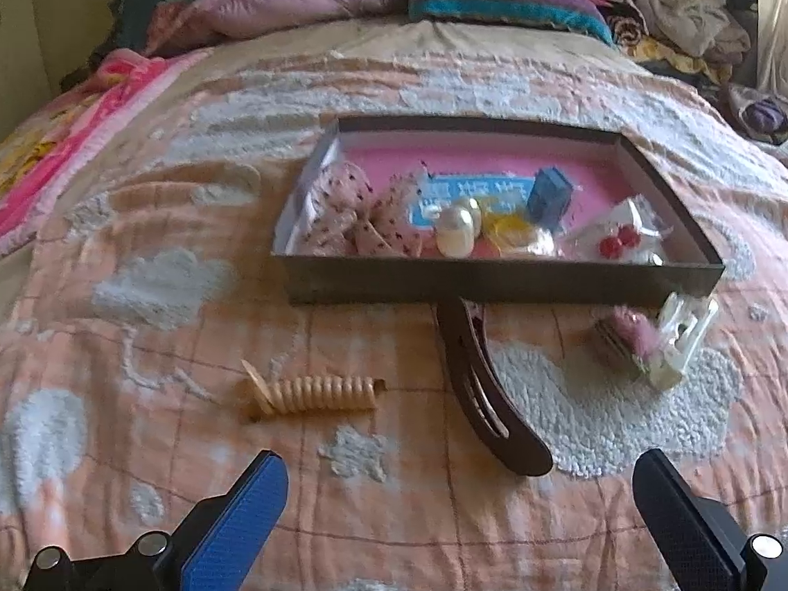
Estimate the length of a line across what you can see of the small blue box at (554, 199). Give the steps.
Physical span ~ 3.2 cm
Opposite edges: (530, 190), (570, 206)
Span in the image = sqrt((570 - 530)**2 + (206 - 190)**2) = 43 px
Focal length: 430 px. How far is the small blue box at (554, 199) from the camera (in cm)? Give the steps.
Depth = focal length * physical span / span in the image = 430 * 3.2 / 43 = 32.0 cm
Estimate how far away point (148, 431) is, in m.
0.194
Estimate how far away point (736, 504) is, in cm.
19.8
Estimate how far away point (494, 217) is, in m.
0.300
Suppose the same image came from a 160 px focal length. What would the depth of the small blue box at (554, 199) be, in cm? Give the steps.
Depth = focal length * physical span / span in the image = 160 * 3.2 / 43 = 11.9 cm
